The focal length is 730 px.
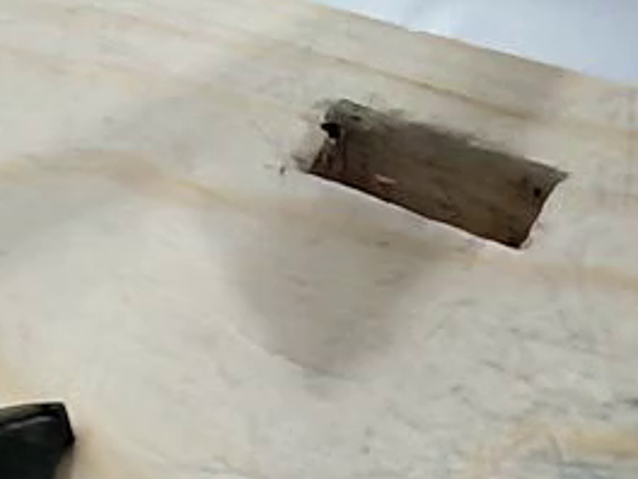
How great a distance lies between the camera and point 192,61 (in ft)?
0.454

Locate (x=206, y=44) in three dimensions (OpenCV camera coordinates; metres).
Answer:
(-0.019, -0.033, 0.140)

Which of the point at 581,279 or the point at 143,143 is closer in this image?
the point at 581,279

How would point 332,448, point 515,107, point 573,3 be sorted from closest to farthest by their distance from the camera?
1. point 332,448
2. point 515,107
3. point 573,3

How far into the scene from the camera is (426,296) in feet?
0.303

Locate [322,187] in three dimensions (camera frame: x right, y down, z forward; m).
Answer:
(0.001, -0.007, 0.114)

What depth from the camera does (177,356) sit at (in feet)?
0.313

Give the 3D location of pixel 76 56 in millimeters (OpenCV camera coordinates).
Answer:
(-40, -30, 138)

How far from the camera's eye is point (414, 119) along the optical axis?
0.121m

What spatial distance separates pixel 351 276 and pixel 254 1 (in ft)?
0.229

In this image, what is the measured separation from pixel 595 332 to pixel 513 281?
0.040 ft

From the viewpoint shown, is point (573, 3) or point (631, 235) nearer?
point (631, 235)

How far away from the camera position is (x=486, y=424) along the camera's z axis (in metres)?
0.080

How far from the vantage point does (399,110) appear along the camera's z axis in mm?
126

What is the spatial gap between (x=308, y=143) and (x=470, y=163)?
1.04 inches

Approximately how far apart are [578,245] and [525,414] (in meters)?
0.025

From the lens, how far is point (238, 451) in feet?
0.280

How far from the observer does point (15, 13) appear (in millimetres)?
145

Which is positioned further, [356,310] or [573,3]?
[573,3]

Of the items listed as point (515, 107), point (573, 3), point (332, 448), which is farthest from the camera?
point (573, 3)

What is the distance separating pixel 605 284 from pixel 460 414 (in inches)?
1.00

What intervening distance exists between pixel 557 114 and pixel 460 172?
17 mm

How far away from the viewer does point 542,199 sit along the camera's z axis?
10.7 cm
